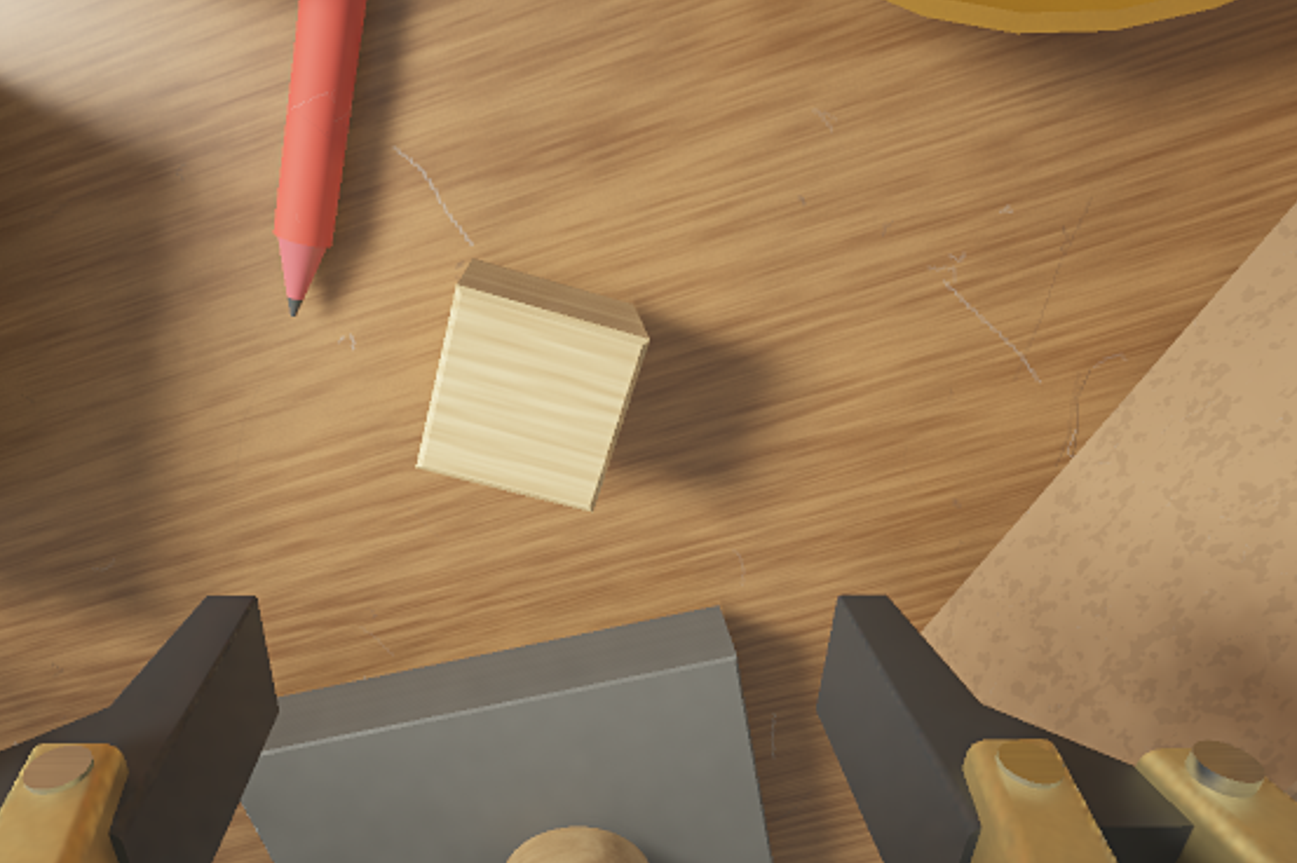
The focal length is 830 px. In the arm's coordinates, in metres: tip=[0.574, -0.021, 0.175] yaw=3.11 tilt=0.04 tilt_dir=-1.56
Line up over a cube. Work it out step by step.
Cube: at (531, 385)
Spot straight below the gripper: (549, 417)
Error right in the picture: about -0.004 m
Error up in the picture: about 0.007 m
Picture right, in the arm's axes = (cos(yaw), sin(yaw)) = (cos(3.11), sin(3.11)) = (-1.000, 0.032)
Picture up, in the arm's axes = (-sin(yaw), cos(yaw)) = (-0.032, -1.000)
Move = error right * picture right + error up * picture up = -0.004 * (-1.000, 0.032) + 0.007 * (-0.032, -1.000) = (0.004, -0.007) m
New position = tip + move = (0.574, -0.021) + (0.004, -0.007) = (0.578, -0.028) m
Length of the move = sqrt(0.004^2 + (-0.007)^2) = 0.008 m
Lined up before the move (within 0.02 m)? 0.008 < 0.02, so yes
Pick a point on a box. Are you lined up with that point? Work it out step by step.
Box: at (500, 770)
Spot straight below the gripper: (549, 417)
Error right in the picture: about -0.014 m
Error up in the picture: about -0.104 m
Picture right, in the arm's axes = (cos(yaw), sin(yaw)) = (cos(3.11), sin(3.11)) = (-1.000, 0.032)
Picture up, in the arm's axes = (-sin(yaw), cos(yaw)) = (-0.032, -1.000)
Move = error right * picture right + error up * picture up = -0.014 * (-1.000, 0.032) + (-0.104) * (-0.032, -1.000) = (0.017, 0.104) m
New position = tip + move = (0.574, -0.021) + (0.017, 0.104) = (0.591, 0.083) m
Length of the move = sqrt(0.017^2 + 0.104^2) = 0.105 m
Lined up (within 0.02 m)? 0.105 >= 0.02, so no
